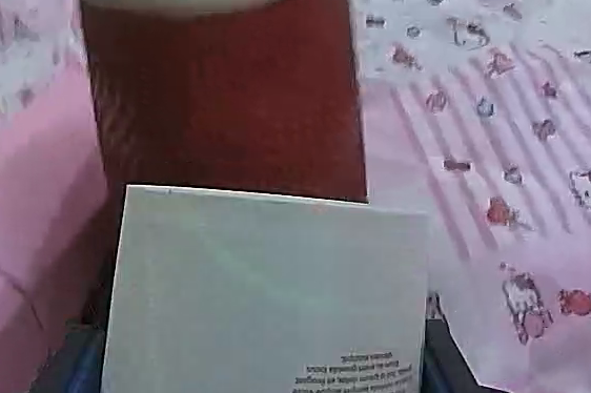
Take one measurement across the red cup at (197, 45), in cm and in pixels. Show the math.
Physical span ≈ 5.8 cm
Endpoints: (87, 56), (351, 32)
Span in pixels = sqrt((351 - 87)^2 + (56 - 32)^2) = 265 px
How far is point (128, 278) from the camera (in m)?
0.096
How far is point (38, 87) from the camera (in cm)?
31.0
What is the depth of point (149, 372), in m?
0.093
